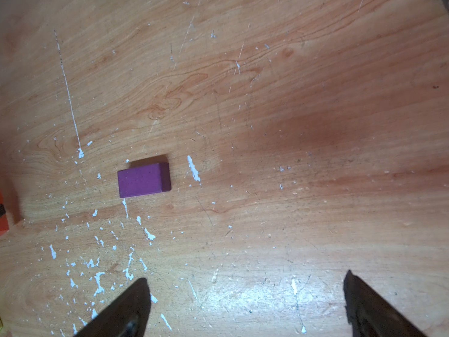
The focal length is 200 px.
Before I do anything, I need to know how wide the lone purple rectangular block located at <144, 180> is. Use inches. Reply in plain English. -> Width-wise, the lone purple rectangular block located at <144, 180> comes in at 1.1 in.
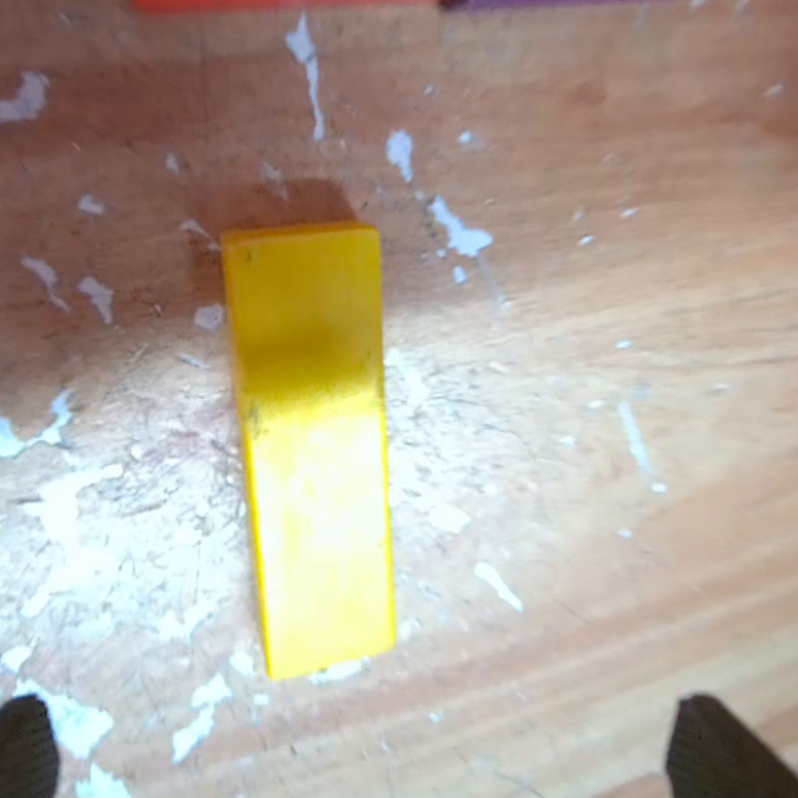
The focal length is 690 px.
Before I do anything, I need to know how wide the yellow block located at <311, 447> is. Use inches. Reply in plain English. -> Width-wise, the yellow block located at <311, 447> comes in at 1.2 in.
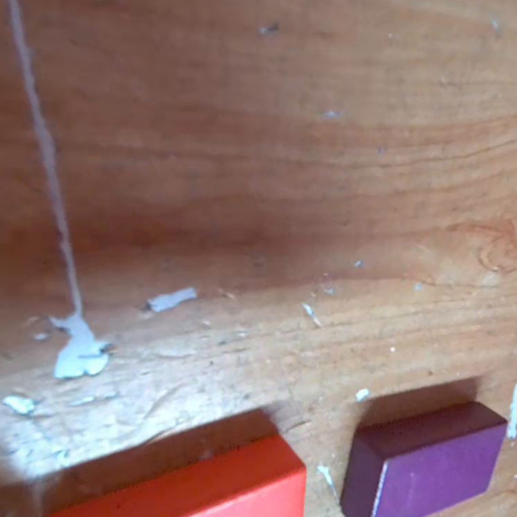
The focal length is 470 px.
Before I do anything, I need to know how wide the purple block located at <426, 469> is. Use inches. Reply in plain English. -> Width-wise, the purple block located at <426, 469> comes in at 1.3 in.
